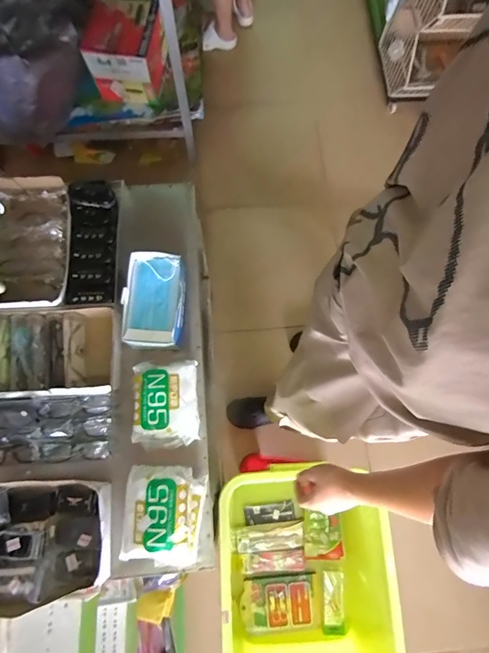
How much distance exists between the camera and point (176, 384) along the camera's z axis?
659 mm

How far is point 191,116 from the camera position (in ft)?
5.117

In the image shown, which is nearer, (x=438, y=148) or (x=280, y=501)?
(x=438, y=148)

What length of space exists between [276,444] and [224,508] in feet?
2.236

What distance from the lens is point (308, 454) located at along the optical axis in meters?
1.409

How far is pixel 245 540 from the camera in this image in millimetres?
1022

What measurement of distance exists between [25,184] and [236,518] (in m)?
1.003

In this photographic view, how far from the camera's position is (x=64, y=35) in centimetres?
136.7

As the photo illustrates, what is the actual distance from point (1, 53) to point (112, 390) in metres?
1.353

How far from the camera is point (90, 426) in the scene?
68.0cm

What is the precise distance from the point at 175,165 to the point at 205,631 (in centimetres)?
198.5

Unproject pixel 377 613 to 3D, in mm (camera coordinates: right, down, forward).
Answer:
(366, 790, 984)

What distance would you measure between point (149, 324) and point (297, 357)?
29.4 cm

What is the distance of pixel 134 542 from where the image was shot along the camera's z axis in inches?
22.40

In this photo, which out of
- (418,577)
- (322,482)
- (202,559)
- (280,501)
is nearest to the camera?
(322,482)

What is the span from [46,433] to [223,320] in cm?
93.2

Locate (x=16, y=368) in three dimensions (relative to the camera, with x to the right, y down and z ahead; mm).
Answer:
(-432, 79, 676)

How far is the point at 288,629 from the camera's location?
38.38 inches

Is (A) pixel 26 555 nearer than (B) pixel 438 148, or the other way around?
(B) pixel 438 148

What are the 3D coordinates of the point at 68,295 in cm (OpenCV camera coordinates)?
(-34.6, -6.1, 70.1)

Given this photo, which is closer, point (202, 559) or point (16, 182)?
point (202, 559)

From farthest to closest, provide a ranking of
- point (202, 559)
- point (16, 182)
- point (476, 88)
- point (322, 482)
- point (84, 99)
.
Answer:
point (84, 99) > point (16, 182) > point (202, 559) > point (322, 482) > point (476, 88)

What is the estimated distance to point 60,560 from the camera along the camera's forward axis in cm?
62.3
